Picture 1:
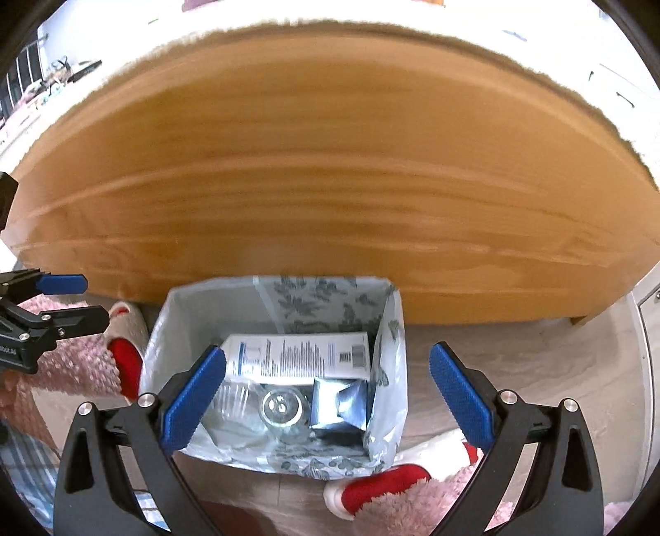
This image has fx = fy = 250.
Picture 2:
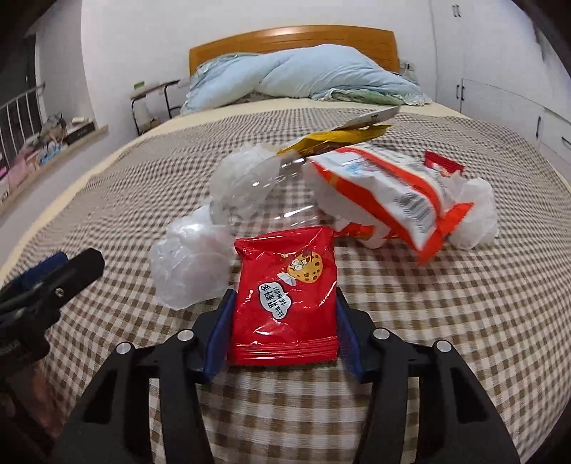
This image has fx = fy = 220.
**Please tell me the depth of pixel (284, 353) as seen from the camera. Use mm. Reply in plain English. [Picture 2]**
The depth is 98 mm.

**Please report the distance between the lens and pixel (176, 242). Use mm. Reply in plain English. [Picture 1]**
332 mm.

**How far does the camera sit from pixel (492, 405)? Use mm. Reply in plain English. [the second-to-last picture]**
Estimated at 59 mm.

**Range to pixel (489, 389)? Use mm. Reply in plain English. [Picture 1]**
Depth: 69 mm.

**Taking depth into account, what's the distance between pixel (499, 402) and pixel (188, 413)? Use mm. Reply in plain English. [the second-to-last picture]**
Approximately 106 mm.

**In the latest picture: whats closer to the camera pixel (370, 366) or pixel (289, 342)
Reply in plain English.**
pixel (370, 366)

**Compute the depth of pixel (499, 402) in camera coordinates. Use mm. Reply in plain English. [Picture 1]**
The camera is 59 mm from pixel (499, 402).

